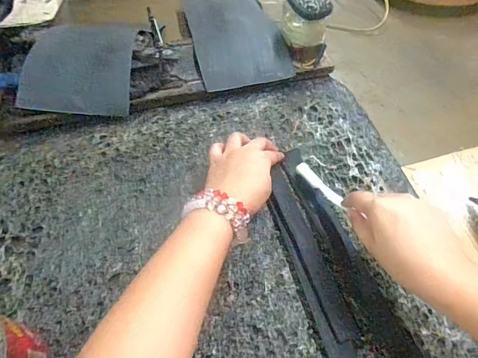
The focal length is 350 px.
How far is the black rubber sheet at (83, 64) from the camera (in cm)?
52.0
